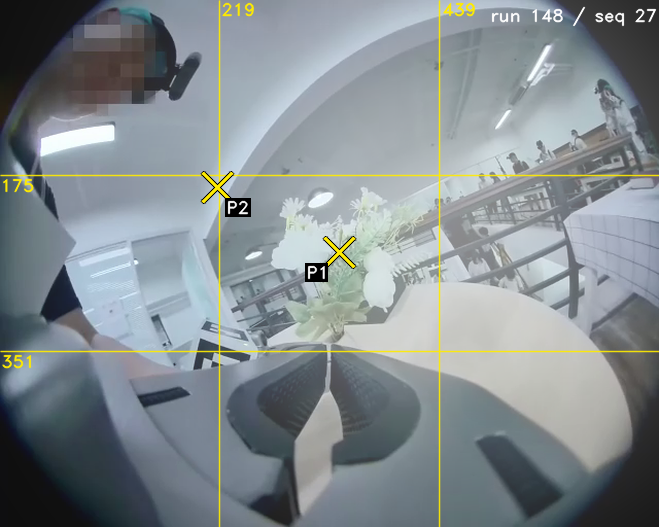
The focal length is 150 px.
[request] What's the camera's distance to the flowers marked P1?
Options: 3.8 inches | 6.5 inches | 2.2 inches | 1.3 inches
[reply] 6.5 inches
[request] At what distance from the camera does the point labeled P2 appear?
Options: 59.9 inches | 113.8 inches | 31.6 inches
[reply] 59.9 inches
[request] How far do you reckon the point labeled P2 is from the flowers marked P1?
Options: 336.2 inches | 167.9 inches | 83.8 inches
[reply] 83.8 inches
